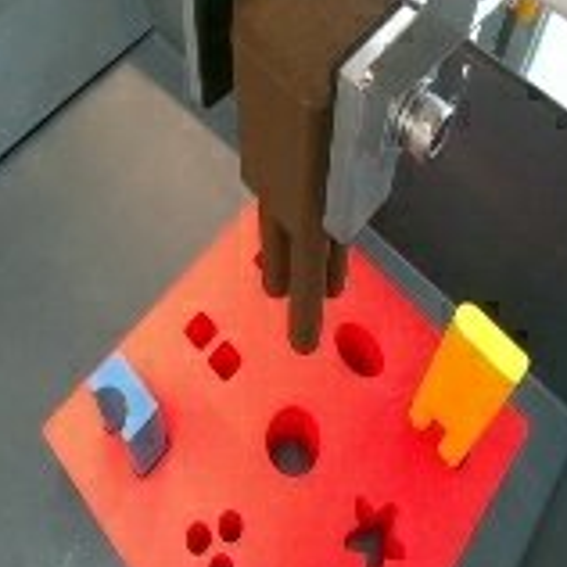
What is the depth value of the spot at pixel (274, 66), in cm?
12.5cm.
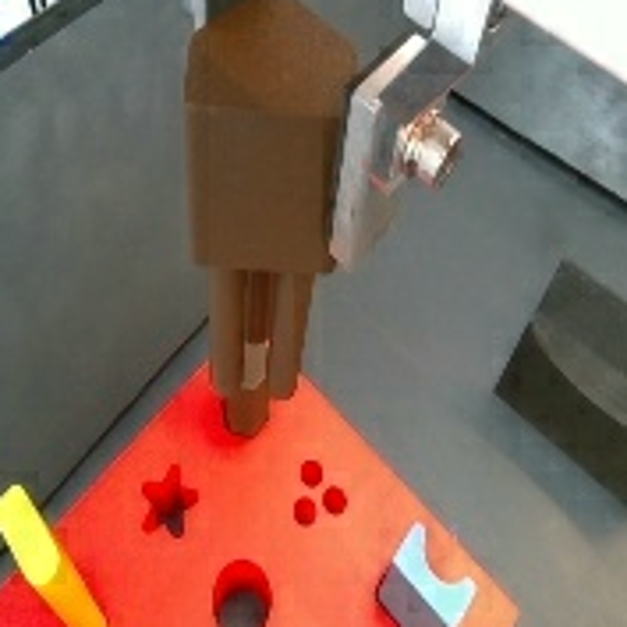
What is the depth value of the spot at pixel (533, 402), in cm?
45.0cm.
